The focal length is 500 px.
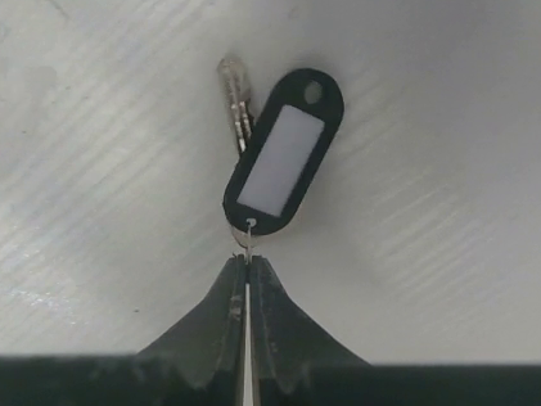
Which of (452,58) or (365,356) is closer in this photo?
(452,58)

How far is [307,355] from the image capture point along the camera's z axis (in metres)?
0.078

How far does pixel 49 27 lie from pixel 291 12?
0.209 feet

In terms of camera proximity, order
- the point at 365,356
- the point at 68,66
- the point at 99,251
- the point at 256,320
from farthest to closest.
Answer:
the point at 365,356 → the point at 99,251 → the point at 68,66 → the point at 256,320

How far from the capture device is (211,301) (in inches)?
4.15

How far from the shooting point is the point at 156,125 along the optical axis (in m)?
0.143

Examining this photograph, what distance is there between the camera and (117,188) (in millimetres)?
152

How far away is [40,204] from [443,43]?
0.127m

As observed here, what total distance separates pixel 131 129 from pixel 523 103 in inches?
4.36

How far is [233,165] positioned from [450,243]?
7.4 centimetres

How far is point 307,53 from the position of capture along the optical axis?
0.135m

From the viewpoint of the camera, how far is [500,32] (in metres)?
0.133

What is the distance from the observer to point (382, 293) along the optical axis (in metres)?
0.170

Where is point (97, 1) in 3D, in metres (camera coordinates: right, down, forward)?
(-0.045, -0.052, 0.128)

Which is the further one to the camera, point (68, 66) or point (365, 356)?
point (365, 356)

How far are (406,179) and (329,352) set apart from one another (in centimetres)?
8.5

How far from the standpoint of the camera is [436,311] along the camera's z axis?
17.4cm

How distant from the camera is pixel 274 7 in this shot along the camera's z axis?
13.0cm

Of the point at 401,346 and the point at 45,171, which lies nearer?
the point at 45,171

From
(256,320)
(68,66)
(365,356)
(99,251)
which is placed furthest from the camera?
(365,356)

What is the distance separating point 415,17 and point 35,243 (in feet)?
0.435

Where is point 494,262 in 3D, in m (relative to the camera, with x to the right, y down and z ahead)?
(0.073, 0.020, 0.165)

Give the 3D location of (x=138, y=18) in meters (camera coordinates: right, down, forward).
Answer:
(-0.035, -0.048, 0.130)
